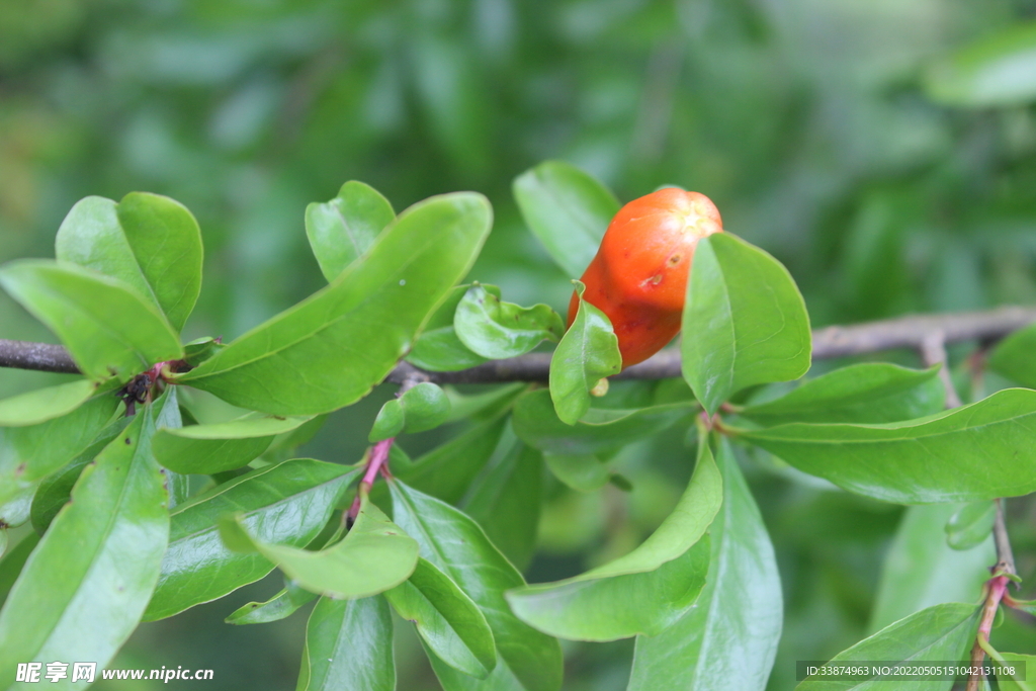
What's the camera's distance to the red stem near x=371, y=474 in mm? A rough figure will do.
It's about 142 mm away.
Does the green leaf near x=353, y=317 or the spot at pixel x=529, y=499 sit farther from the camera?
The spot at pixel x=529, y=499.
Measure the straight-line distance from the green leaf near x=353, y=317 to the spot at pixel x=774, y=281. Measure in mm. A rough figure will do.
~59 mm
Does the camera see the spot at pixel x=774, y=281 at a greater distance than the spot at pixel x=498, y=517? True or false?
False
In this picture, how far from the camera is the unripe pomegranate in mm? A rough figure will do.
That's 131 mm.
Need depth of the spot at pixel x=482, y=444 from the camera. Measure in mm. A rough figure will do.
Looks like 168 mm.
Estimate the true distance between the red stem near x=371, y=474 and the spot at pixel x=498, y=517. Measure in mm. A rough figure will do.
Straight line: 43 mm.
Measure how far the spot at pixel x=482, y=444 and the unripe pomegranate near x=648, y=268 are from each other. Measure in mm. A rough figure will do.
55 mm or so.
